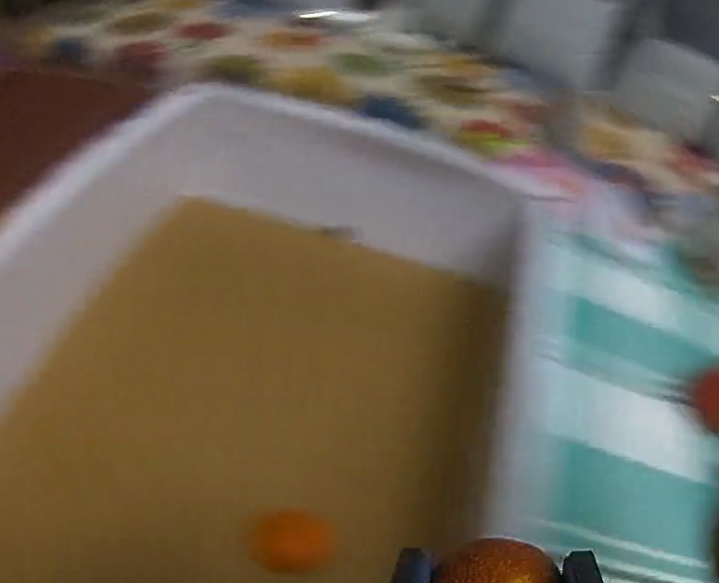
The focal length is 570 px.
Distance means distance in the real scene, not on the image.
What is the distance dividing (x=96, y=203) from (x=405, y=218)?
0.240 meters

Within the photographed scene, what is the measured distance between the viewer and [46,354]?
0.350 m

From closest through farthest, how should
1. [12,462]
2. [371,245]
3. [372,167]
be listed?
[12,462], [372,167], [371,245]

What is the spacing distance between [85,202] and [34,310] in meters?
0.075

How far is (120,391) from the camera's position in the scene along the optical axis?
0.340m

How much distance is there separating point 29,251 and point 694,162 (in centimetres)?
130.4

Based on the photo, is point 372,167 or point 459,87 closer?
point 372,167

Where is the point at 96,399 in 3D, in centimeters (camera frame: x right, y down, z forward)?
(-16.9, 5.8, 33.3)

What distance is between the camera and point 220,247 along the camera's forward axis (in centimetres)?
45.6

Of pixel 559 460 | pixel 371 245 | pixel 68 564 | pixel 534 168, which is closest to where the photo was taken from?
pixel 68 564

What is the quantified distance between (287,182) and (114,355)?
0.202 meters

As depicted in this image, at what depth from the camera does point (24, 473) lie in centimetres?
28.6

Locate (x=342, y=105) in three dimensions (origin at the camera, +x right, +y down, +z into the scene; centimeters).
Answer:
(-3.9, -31.5, 93.7)

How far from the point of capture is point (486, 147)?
633mm

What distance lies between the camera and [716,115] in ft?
3.800

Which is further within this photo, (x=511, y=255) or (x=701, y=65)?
(x=701, y=65)

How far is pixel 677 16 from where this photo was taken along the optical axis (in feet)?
3.636

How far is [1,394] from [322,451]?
0.211 meters

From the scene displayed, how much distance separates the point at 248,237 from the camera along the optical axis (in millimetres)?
473

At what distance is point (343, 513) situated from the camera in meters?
0.304

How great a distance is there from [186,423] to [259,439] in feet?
0.153

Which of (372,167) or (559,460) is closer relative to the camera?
(559,460)

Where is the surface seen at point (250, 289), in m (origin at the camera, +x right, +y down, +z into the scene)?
(-0.082, -0.004, 0.427)
